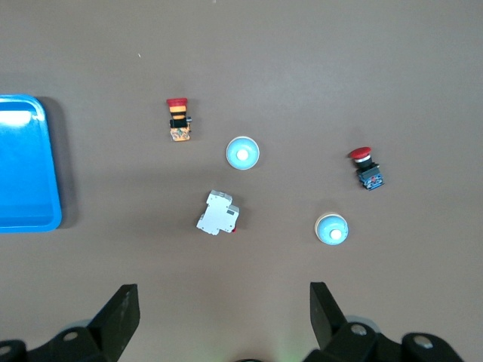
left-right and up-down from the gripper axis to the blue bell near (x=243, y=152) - right by 1.5 centimetres and up by 7.0 centimetres
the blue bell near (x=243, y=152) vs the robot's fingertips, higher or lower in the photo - higher
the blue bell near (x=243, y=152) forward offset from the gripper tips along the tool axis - 37.7 centimetres
